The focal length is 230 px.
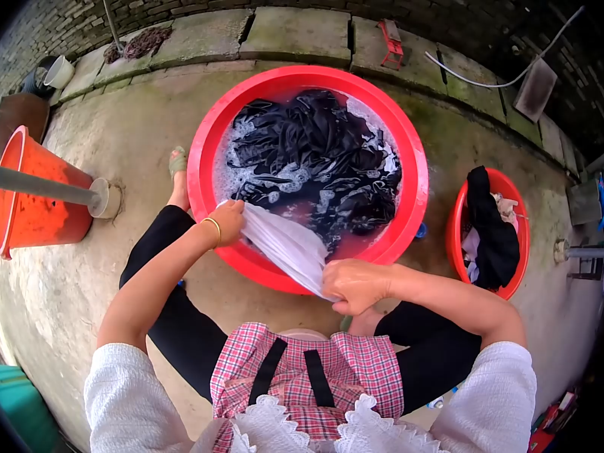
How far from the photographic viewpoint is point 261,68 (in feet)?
2.806

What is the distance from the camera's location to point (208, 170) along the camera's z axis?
63.5 centimetres

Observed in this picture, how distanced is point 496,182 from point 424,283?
2.651 feet

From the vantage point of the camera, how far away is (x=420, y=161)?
0.638m

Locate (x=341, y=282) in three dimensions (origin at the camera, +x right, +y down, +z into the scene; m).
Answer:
(0.058, 0.083, 0.335)

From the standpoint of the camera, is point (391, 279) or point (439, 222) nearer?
point (391, 279)

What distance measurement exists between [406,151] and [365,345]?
58.4cm

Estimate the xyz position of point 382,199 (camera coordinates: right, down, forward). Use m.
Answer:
(0.244, -0.082, 0.675)

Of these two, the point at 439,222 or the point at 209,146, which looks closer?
the point at 209,146

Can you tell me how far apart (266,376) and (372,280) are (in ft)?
0.961

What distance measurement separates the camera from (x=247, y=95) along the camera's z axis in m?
0.700

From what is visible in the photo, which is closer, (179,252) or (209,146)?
(179,252)

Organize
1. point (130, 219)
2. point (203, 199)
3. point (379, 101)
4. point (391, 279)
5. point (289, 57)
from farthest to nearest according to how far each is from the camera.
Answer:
1. point (289, 57)
2. point (130, 219)
3. point (379, 101)
4. point (203, 199)
5. point (391, 279)

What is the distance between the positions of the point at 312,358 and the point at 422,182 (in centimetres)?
57.5

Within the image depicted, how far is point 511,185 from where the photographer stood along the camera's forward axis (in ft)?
2.278

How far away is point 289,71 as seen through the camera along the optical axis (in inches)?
26.28

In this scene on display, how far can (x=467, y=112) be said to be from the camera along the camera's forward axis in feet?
3.015

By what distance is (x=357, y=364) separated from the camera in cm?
40.7

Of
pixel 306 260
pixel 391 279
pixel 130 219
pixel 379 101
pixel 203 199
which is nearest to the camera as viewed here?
pixel 391 279

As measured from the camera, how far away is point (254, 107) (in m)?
0.690

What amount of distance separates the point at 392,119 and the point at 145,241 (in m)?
0.796

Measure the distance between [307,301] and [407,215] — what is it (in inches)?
17.44

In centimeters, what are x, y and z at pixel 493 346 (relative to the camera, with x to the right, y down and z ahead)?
(24.6, 15.6, 19.2)
